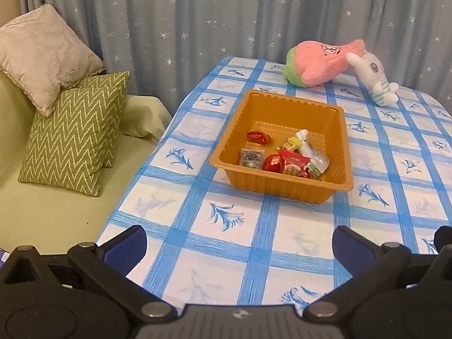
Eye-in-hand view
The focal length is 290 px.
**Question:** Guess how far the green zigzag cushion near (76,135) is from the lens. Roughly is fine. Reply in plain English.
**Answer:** Relative to the camera, the green zigzag cushion near (76,135) sits at a depth of 84 cm.

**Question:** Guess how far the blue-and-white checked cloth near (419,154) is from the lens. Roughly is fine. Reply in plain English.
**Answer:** Relative to the camera, the blue-and-white checked cloth near (419,154) sits at a depth of 57 cm.

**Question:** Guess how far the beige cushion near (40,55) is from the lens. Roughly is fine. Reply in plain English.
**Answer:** Relative to the camera, the beige cushion near (40,55) sits at a depth of 82 cm.

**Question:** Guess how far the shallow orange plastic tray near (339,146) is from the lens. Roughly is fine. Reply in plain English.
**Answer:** Relative to the camera, the shallow orange plastic tray near (339,146) sits at a depth of 49 cm.

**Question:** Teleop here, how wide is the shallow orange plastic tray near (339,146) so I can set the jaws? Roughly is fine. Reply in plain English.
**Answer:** From the image, the width of the shallow orange plastic tray near (339,146) is estimated at 22 cm.

